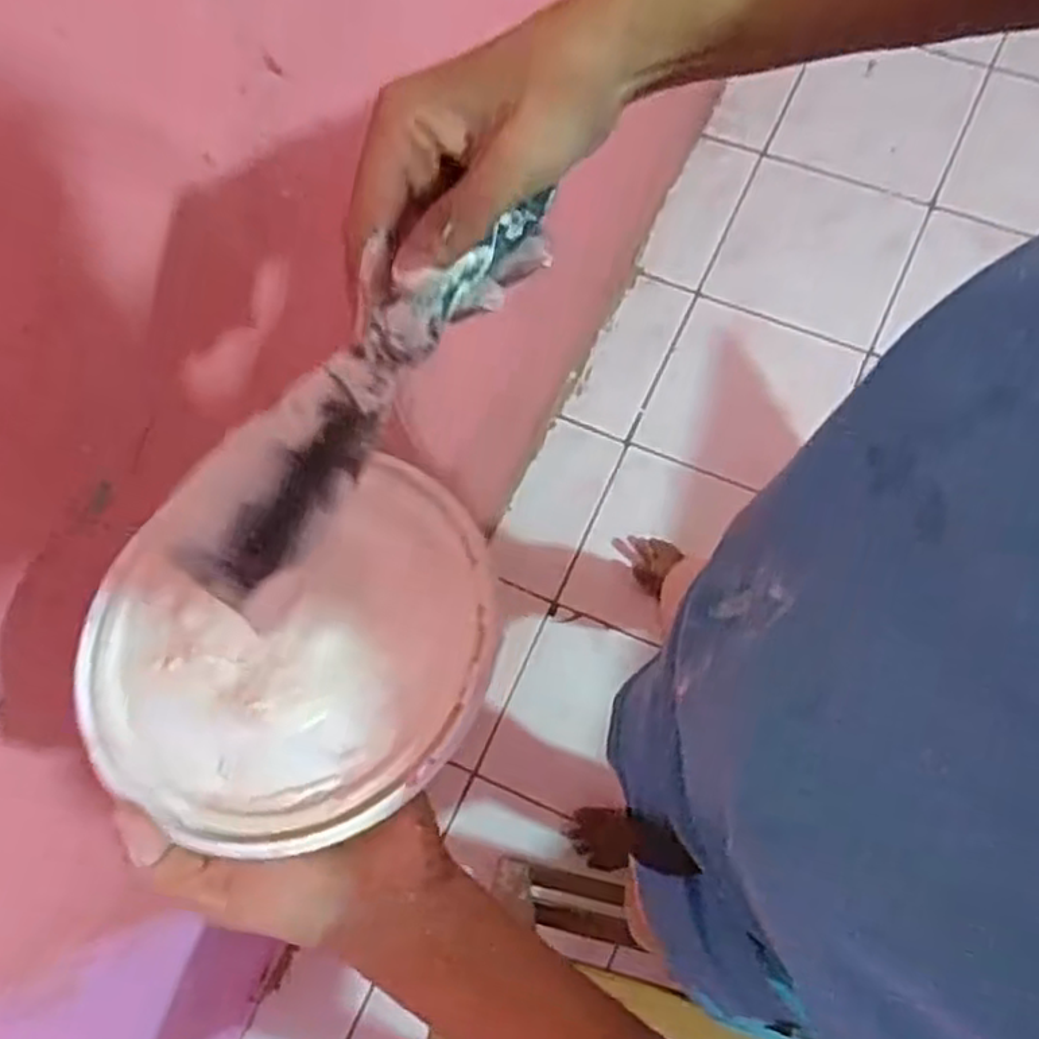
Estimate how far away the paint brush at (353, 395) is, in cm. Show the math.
Edges: (550, 200), (180, 574)
True size across the view ≈ 18.6 cm
Apparent size = √((550 - 180)² + (574 - 200)²) = 526 px
Focal length ≈ 880 px
Distance = focal length · true size / apparent size = 880 · 18.6 / 526 = 31.1 cm
